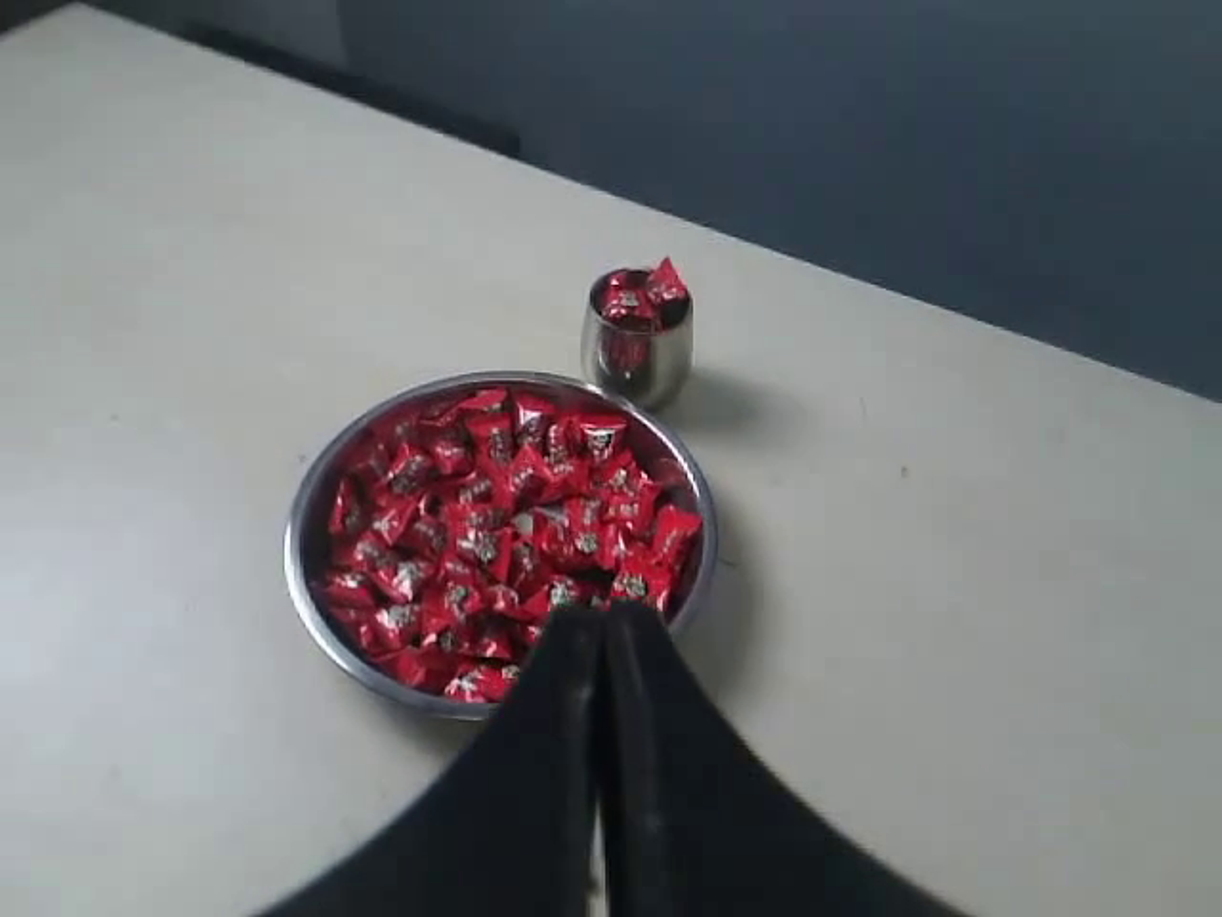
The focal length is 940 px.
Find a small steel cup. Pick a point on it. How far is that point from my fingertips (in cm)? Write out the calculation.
Where the fingertips would meet: pixel (603, 668), depth ≈ 12.0 cm
Small steel cup: pixel (642, 367), depth ≈ 58.9 cm
Forward = object depth - fingertip depth = 58.9 - 12.0 = 46.9 cm
Right of the fingertips ≈ 2.2 cm
Down from the fingertips ≈ -6.4 cm
Straight-line distance = √(forward² + right² + down²) = √(46.9² + 2.2² + (-6.4)²) = 47.4 cm
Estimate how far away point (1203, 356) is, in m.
0.895
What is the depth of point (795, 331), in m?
0.692
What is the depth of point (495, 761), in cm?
7.9
